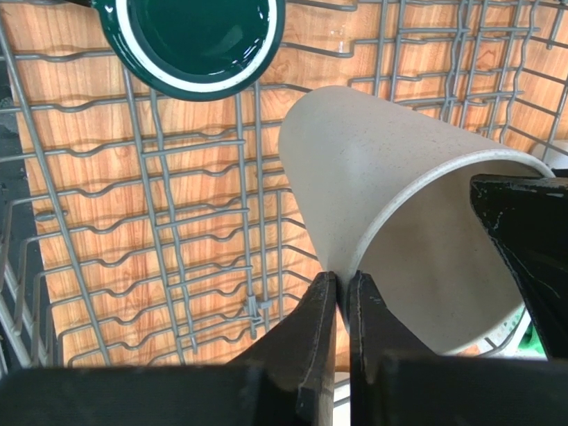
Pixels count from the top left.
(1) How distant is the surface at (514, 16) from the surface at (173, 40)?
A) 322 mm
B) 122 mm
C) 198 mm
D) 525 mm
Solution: A) 322 mm
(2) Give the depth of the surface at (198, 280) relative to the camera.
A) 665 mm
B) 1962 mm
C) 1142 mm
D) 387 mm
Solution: D) 387 mm
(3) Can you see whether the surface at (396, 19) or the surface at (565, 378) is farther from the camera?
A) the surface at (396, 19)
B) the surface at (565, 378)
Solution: A) the surface at (396, 19)
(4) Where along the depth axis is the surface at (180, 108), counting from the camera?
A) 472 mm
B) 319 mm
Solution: B) 319 mm
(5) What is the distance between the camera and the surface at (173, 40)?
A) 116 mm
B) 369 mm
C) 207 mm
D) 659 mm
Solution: C) 207 mm
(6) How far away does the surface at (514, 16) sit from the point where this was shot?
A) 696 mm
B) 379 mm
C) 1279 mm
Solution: B) 379 mm
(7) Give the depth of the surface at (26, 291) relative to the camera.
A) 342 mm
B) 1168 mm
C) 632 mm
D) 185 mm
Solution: A) 342 mm
